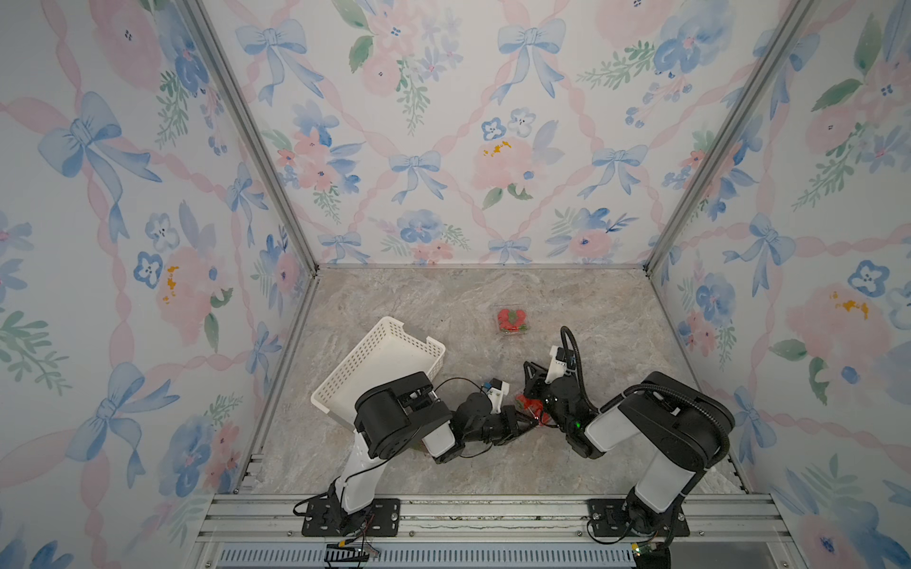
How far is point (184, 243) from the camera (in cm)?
68.3
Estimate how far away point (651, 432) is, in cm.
51.0
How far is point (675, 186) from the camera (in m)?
1.036
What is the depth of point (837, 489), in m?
0.650
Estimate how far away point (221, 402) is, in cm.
80.5
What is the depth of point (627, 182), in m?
1.026
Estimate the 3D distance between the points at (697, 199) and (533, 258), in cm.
50.4
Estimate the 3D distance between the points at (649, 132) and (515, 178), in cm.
35.5
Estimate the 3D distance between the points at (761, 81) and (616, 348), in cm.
70.7
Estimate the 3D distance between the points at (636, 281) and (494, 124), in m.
0.706
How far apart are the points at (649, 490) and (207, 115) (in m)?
1.170
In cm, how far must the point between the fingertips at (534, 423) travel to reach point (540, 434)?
3.7
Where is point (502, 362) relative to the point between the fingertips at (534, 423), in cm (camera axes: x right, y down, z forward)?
-6.4, -12.5, 13.9
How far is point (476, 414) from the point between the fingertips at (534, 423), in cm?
21.7
